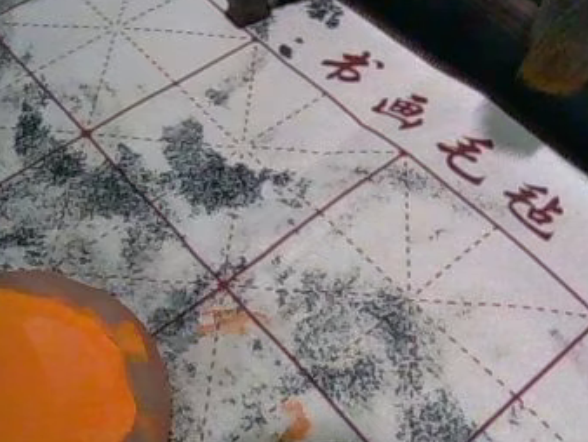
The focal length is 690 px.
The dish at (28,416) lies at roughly 211 millimeters from the camera.
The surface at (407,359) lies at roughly 246 millimeters from the camera.
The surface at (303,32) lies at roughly 342 millimeters from the camera.
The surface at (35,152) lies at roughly 293 millimeters from the camera.
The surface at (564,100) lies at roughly 320 millimeters from the camera.
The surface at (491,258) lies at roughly 270 millimeters from the camera.
